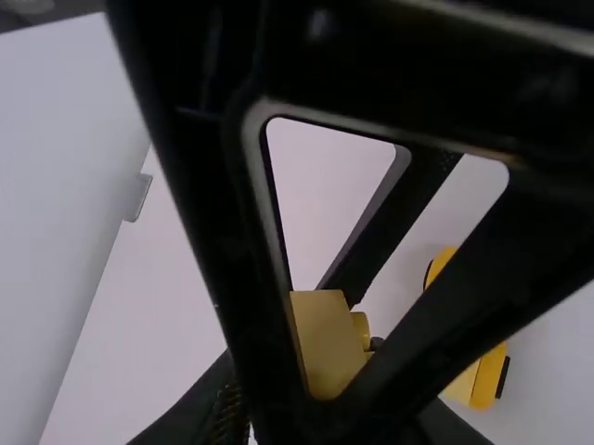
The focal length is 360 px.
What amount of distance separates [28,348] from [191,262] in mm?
237

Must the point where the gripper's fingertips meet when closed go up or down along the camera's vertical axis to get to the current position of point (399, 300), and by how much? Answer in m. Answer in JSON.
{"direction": "down", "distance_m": 0.023}

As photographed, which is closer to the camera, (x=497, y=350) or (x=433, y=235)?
(x=497, y=350)

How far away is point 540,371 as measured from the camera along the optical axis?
22.4 cm

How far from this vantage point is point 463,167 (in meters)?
0.278

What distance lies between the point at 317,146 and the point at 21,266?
361 millimetres

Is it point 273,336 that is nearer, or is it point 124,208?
point 273,336

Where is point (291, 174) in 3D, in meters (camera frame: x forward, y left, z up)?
(0.356, 0.013, 0.050)

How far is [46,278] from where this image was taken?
0.431m

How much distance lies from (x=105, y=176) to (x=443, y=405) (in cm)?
50.3

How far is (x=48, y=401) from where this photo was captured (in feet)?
1.509

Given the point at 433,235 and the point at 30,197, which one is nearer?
the point at 433,235

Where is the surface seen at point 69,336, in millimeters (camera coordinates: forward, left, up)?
(466, 307, -144)

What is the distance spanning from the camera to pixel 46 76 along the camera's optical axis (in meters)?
0.392

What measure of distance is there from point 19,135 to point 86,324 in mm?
232

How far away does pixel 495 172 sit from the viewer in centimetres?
26.6

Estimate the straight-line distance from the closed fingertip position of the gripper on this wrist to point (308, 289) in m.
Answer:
0.221

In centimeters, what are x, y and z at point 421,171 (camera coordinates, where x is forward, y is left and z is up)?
(8.8, -2.9, 1.3)

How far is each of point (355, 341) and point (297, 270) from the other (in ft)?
0.829

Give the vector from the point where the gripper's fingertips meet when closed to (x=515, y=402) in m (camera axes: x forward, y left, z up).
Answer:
(0.131, -0.132, -0.077)

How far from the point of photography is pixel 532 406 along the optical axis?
8.73 inches

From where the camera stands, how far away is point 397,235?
0.095m

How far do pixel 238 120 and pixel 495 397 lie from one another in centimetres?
24.7

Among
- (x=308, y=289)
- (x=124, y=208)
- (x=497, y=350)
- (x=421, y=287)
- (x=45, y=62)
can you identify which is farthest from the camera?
(x=124, y=208)

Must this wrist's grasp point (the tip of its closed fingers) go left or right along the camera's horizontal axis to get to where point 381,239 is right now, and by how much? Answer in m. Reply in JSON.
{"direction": "right", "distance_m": 0.020}

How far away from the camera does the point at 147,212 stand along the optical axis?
1.483ft

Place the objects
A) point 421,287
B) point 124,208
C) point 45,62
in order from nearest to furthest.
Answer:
point 421,287 < point 45,62 < point 124,208
